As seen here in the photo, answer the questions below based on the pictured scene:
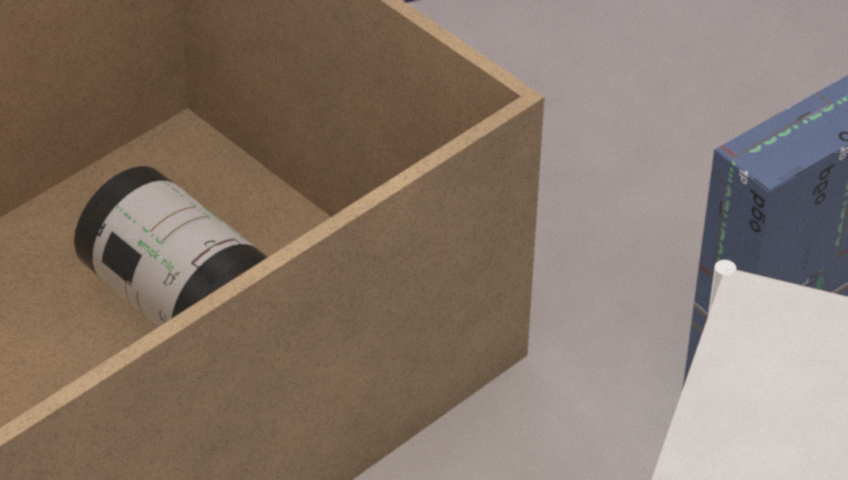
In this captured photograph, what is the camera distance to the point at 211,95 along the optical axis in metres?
1.330

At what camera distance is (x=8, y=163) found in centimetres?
127.6

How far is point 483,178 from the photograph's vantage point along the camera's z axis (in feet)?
3.658

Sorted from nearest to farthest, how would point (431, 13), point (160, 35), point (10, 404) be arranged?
point (10, 404) → point (160, 35) → point (431, 13)

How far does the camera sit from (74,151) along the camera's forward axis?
130.8 cm

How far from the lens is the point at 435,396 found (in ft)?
3.904

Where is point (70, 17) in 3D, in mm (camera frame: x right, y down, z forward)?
(-177, -111, 1250)

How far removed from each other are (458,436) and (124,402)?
0.234 m

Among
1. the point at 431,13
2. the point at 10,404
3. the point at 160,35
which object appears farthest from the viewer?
the point at 431,13

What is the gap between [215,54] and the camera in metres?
1.304

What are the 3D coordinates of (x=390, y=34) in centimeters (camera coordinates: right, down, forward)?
(-1.6, -9.6, 117.0)

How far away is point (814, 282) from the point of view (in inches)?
45.65

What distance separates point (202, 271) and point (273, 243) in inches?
3.97

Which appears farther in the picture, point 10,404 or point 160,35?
point 160,35

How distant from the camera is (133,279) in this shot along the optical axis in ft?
3.964

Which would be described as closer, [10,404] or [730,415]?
[730,415]

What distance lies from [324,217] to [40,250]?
147 millimetres

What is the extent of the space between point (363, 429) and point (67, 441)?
0.199m

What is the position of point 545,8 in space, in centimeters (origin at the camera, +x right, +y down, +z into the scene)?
(6.9, -13.2, 142.7)

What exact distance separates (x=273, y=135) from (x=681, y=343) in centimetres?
24.0

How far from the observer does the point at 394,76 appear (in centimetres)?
118.5

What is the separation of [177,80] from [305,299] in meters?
0.307
